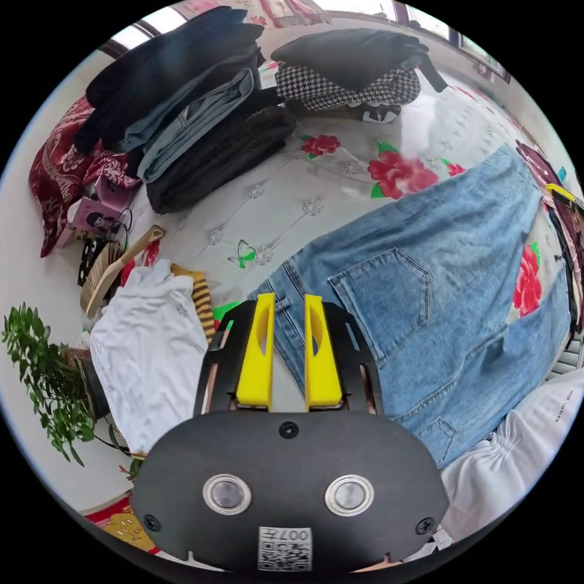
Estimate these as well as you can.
Looking at this photo, is the point at (361, 233) or the point at (192, 204) farther from where the picture was taken? Use a full sentence. Answer: Between the point at (361, 233) and the point at (192, 204), the greater distance from the camera belongs to the point at (192, 204).
How far into the scene is the point at (188, 257), counting from the camera? I need it in millimetres. Use a full sentence. Answer: Measured from the camera, the point at (188, 257) is 330 millimetres away.
What distance is the point at (230, 213) from the camera at? I need it in millimetres. Use a full sentence. Answer: The camera sees the point at (230, 213) at a depth of 315 millimetres.
